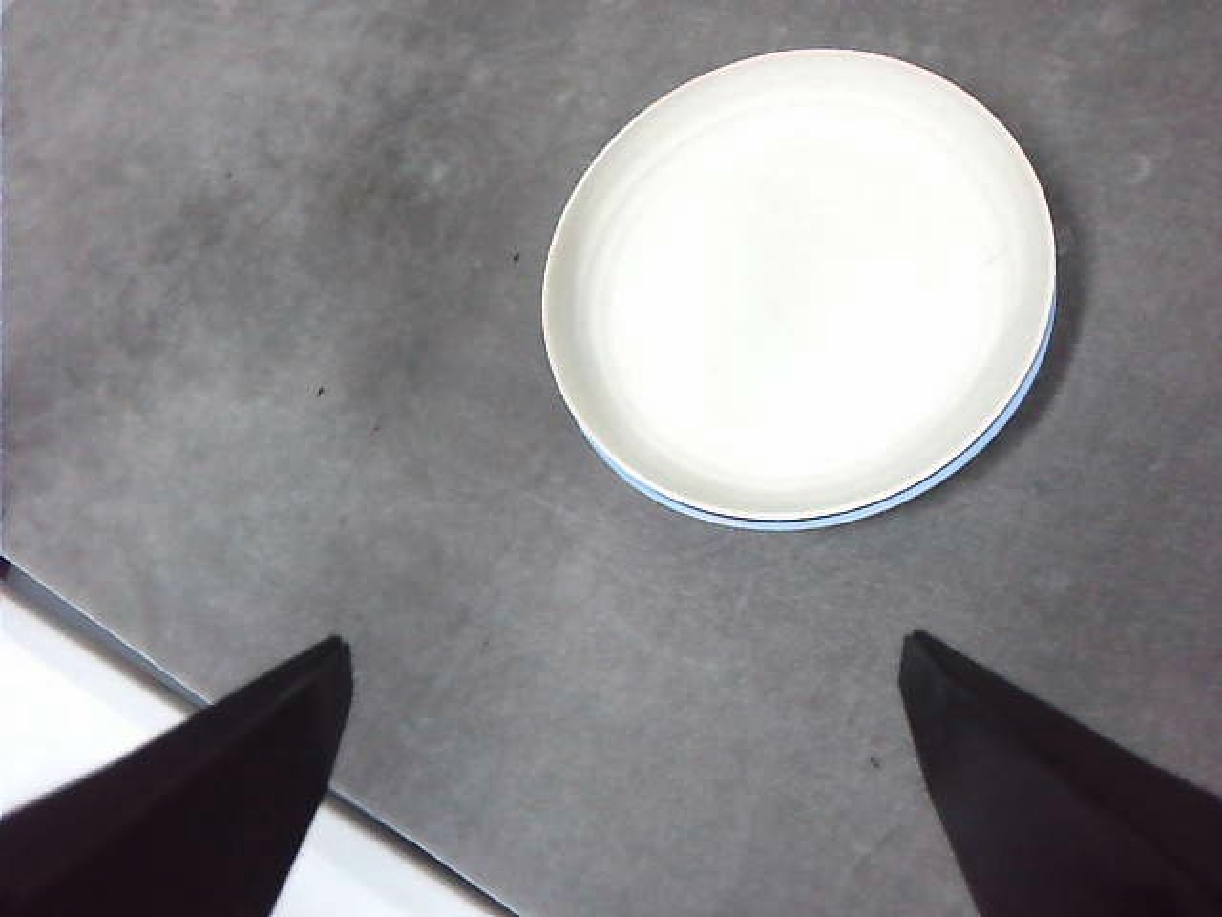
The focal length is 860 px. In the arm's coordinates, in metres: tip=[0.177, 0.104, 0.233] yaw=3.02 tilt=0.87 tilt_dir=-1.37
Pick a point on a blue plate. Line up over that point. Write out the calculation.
Blue plate: at (823, 520)
Where the gripper would land: (838, 785)
Offset right in the picture ≈ 0.006 m
Offset up in the picture ≈ 0.091 m
Picture right, in the arm's axes = (cos(yaw), sin(yaw)) = (cos(3.02), sin(3.02)) = (-0.993, 0.121)
Picture up, in the arm's axes = (-sin(yaw), cos(yaw)) = (-0.121, -0.993)
Move = offset right · picture right + offset up · picture up = 0.006 · (-0.993, 0.121) + 0.091 · (-0.121, -0.993) = (-0.017, -0.090) m
Goal = tip + move = (0.177, 0.104) + (-0.017, -0.090) = (0.160, 0.014) m
Distance to move = √((-0.017)² + (-0.090)²) = 0.092 m
Lined up before the move (within 0.02 m)? 0.092 ≥ 0.02, so no
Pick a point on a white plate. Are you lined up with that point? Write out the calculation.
White plate: at (802, 277)
Where the gripper would land: (838, 785)
Offset right in the picture ≈ 0.007 m (as if seen from straight overhead; perspective puts the point's pixel left of the landing spot)
Offset up in the picture ≈ 0.208 m
Picture right, in the arm's axes = (cos(yaw), sin(yaw)) = (cos(3.02), sin(3.02)) = (-0.993, 0.121)
Picture up, in the arm's axes = (-sin(yaw), cos(yaw)) = (-0.121, -0.993)
Move = offset right · picture right + offset up · picture up = 0.007 · (-0.993, 0.121) + 0.208 · (-0.121, -0.993) = (-0.032, -0.206) m
Goal = tip + move = (0.177, 0.104) + (-0.032, -0.206) = (0.145, -0.102) m
Distance to move = √((-0.032)² + (-0.206)²) = 0.208 m
Lined up (within 0.02 m)? 0.208 ≥ 0.02, so no
